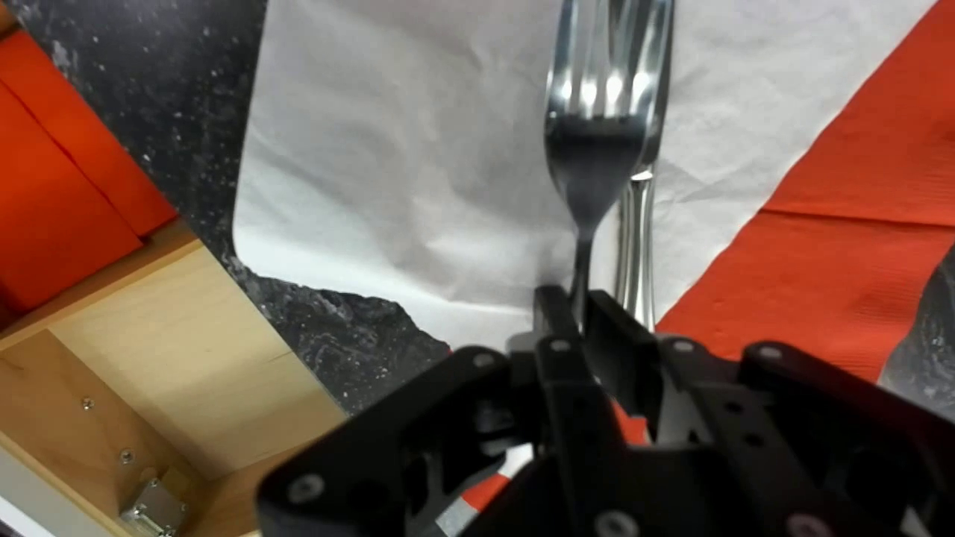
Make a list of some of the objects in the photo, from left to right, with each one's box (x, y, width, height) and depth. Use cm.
- wooden drawer: [0, 223, 343, 314]; 43.7 cm
- red paper napkin: [0, 31, 175, 283]; 35.6 cm
- white paper napkin: [234, 0, 698, 348]; 18.3 cm

